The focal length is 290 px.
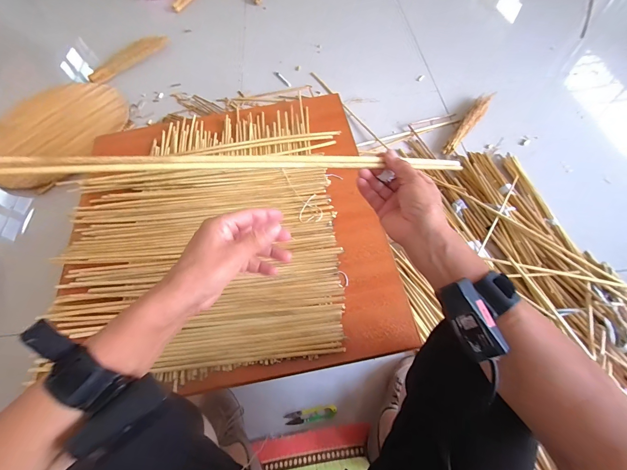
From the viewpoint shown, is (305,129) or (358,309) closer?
(358,309)

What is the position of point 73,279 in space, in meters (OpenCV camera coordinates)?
(-0.510, 0.095, 0.619)

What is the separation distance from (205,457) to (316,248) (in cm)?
38.0

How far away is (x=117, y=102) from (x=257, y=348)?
1344mm

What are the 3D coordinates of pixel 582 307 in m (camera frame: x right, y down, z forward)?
(0.712, 0.193, 0.771)

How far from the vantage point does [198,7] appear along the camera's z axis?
1.63 metres

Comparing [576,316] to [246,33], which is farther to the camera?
[246,33]

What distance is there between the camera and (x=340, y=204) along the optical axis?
0.66m

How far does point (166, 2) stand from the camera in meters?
1.75

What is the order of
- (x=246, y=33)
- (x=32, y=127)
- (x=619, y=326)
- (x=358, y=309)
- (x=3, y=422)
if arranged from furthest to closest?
(x=246, y=33) > (x=32, y=127) > (x=619, y=326) > (x=358, y=309) > (x=3, y=422)

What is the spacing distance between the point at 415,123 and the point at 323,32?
29.56 inches

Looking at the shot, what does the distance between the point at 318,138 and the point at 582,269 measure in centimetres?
79.4

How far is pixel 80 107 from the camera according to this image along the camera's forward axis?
126.8 centimetres

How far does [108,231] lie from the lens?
0.67m

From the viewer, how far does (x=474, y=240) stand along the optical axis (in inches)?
33.93

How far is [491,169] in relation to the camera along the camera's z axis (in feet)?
3.14

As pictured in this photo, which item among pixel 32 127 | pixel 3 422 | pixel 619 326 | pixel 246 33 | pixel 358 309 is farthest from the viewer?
pixel 246 33

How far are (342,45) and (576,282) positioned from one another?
131.8 centimetres

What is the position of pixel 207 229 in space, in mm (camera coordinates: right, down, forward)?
(-112, -6, 308)

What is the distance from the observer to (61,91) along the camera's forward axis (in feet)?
4.38

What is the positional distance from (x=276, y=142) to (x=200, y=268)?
1.793ft

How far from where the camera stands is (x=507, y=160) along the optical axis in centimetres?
99.3
